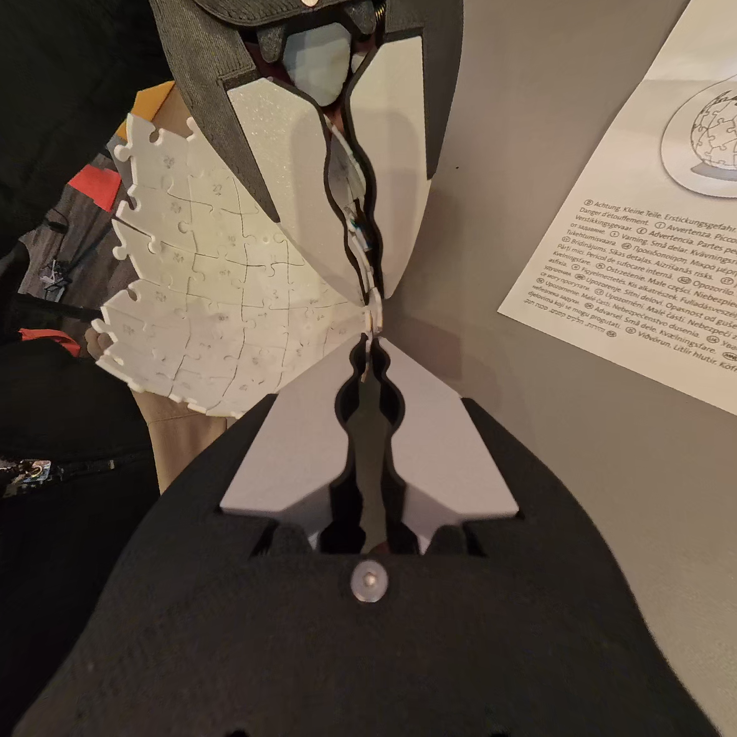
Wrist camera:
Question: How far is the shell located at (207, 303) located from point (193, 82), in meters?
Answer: 0.098 meters

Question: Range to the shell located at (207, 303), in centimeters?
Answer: 17.0 centimeters

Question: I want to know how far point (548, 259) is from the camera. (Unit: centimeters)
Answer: 13.3 centimeters

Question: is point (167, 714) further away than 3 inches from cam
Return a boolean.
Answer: false

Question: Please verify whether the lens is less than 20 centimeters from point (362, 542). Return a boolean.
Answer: true

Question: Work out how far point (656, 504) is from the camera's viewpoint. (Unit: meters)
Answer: 0.105 meters

